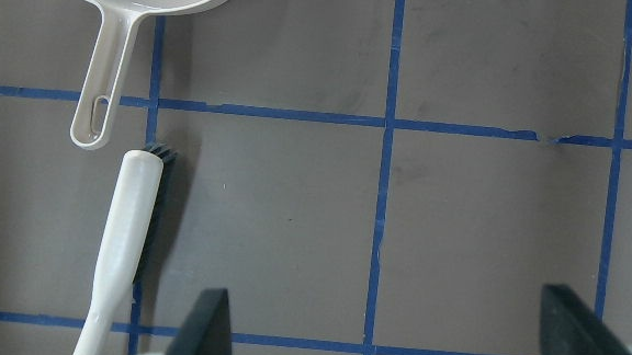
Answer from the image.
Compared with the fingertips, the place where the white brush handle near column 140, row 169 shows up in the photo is higher.
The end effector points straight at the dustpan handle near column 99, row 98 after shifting 23.5 cm to the left and 4.5 cm up.
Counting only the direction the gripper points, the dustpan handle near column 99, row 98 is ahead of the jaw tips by 30.6 cm.
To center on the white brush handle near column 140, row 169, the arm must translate left.
